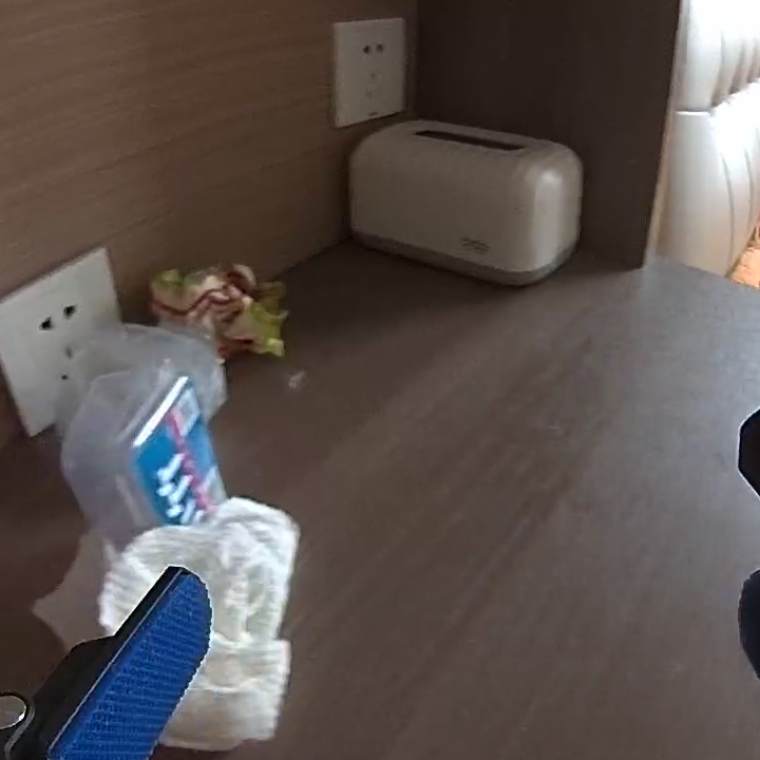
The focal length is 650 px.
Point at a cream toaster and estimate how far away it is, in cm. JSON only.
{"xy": [468, 198], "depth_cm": 45.2}
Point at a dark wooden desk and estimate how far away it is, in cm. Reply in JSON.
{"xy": [520, 538], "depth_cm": 28.8}
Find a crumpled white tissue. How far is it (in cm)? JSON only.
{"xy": [226, 623], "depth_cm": 20.8}
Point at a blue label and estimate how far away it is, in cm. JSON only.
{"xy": [152, 458], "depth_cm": 21.2}
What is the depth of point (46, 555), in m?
0.258
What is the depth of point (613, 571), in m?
0.273
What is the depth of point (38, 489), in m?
0.291
